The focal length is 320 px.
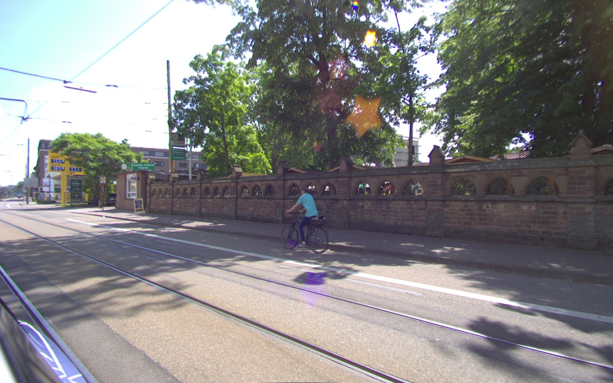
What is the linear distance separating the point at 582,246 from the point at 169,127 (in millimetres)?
23451

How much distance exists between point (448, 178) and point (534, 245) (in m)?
2.81

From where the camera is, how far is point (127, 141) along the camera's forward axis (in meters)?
41.8

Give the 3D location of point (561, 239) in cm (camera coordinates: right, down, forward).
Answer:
(651, 119, 798)

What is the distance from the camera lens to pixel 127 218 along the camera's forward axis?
20771 millimetres

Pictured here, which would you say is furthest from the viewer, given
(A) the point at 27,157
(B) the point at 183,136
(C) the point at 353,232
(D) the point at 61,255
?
(A) the point at 27,157

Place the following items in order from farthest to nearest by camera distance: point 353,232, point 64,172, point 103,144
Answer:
point 64,172 → point 103,144 → point 353,232

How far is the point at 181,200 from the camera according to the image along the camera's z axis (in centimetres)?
2057

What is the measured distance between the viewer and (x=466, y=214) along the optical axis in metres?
9.47

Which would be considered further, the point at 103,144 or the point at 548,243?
the point at 103,144

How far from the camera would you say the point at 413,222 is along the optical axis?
10.5m

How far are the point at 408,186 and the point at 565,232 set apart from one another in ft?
14.8

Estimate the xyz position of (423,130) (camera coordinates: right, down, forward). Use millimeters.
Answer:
(12209, -5834, 31984)

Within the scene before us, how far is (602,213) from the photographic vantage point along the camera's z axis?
24.6ft

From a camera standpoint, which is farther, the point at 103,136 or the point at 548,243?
the point at 103,136

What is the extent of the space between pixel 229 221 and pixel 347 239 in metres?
8.20

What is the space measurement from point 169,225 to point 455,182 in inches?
528

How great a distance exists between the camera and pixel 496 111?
1415cm

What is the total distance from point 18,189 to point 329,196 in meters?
73.3

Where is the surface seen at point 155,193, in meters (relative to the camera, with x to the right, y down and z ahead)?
(-11.02, 0.25, 23.90)

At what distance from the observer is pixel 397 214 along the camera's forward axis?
10.9m

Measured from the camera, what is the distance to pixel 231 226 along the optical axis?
14850mm

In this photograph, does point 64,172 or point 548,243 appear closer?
point 548,243
